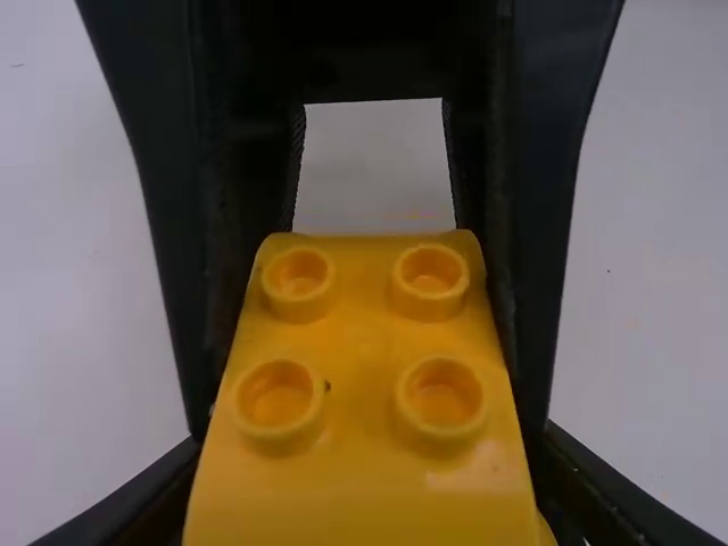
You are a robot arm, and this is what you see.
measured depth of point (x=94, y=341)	124 millimeters
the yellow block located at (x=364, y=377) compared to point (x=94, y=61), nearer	The yellow block located at (x=364, y=377)
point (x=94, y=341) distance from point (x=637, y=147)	203 millimeters
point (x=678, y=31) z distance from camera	240 millimeters
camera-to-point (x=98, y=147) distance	183 millimeters
